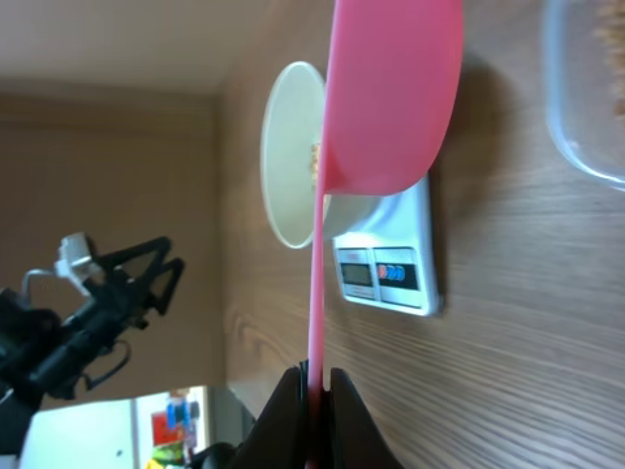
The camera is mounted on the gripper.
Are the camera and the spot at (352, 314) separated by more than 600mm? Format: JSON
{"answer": false}
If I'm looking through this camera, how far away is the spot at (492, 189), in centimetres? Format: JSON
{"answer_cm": 31.1}
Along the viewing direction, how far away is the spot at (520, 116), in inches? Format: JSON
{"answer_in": 11.3}
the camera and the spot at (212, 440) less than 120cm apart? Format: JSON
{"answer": false}
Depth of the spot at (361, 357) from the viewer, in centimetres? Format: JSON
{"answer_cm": 49.3}
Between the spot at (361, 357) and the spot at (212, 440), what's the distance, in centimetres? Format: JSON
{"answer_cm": 216.7}
